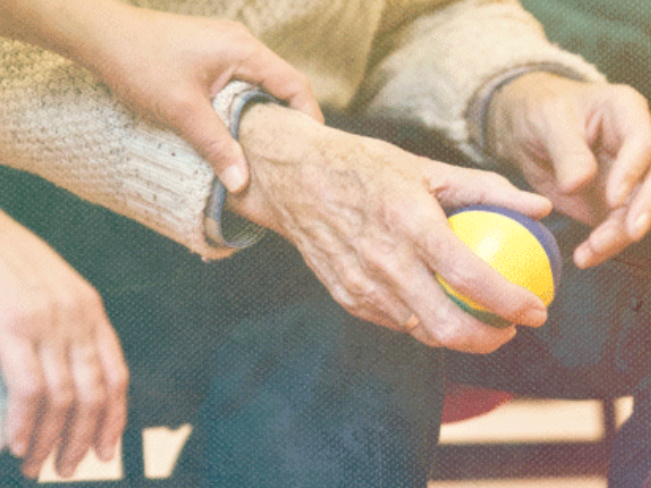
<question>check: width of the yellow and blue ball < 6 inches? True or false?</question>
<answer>true</answer>
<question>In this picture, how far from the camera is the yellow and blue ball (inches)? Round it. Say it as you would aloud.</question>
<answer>nineteen inches</answer>
